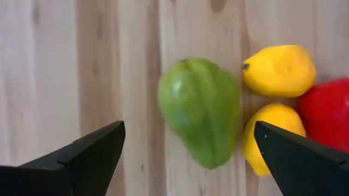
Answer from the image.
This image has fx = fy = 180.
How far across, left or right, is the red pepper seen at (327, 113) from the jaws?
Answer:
11.6 cm to the right
